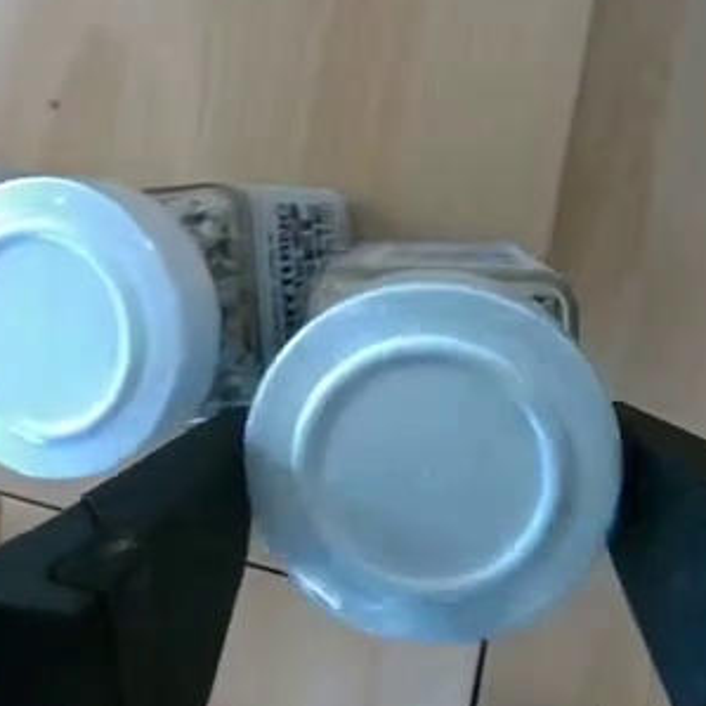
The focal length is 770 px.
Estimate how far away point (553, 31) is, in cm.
18.7
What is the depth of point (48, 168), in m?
0.226
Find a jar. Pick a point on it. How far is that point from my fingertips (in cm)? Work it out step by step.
Where the fingertips would meet: at (421, 438), depth ≈ 11.0 cm
Jar: at (435, 454), depth ≈ 8.8 cm
Forward = object depth - fingertip depth = 8.8 - 11.0 = -2.2 cm
Right of the fingertips ≈ 0.0 cm
Down from the fingertips ≈ -0.2 cm
Distance = √(forward² + right² + down²) = √((-2.2)² + 0.0² + (-0.2)²) = 2.2 cm
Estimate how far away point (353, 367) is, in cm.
8.7
